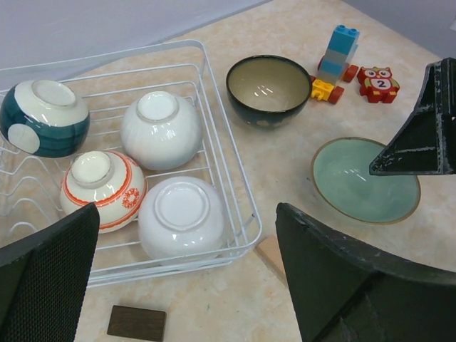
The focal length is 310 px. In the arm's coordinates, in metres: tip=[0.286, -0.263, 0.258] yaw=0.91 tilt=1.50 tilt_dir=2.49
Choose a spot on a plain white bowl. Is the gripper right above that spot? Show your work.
Plain white bowl: at (181, 213)
Spot straight below the gripper: (199, 314)
Gap right in the picture ~ -0.016 m
Gap up in the picture ~ 0.085 m
Picture right, in the arm's axes = (cos(yaw), sin(yaw)) = (cos(0.91), sin(0.91)) = (0.614, 0.790)
Picture up, in the arm's axes = (-sin(yaw), cos(yaw)) = (-0.790, 0.614)
Move = gap right * picture right + gap up * picture up = -0.016 * (0.614, 0.790) + 0.085 * (-0.790, 0.614) = (-0.077, 0.040) m
New position = tip + move = (0.286, -0.263) + (-0.077, 0.040) = (0.209, -0.223) m
Distance to move = sqrt((-0.077)**2 + 0.040**2) = 0.087 m
Lined up (within 0.02 m)? 0.087 >= 0.02, so no
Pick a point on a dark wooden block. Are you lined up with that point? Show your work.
Dark wooden block: at (137, 323)
Spot straight below the gripper: (199, 314)
Gap right in the picture ~ -0.067 m
Gap up in the picture ~ -0.012 m
Picture right, in the arm's axes = (cos(yaw), sin(yaw)) = (cos(0.91), sin(0.91)) = (0.614, 0.790)
Picture up, in the arm's axes = (-sin(yaw), cos(yaw)) = (-0.790, 0.614)
Move = gap right * picture right + gap up * picture up = -0.067 * (0.614, 0.790) + (-0.012) * (-0.790, 0.614) = (-0.032, -0.060) m
New position = tip + move = (0.286, -0.263) + (-0.032, -0.060) = (0.254, -0.323) m
Distance to move = sqrt((-0.032)**2 + (-0.060)**2) = 0.068 m
Lined up (within 0.02 m)? 0.068 >= 0.02, so no
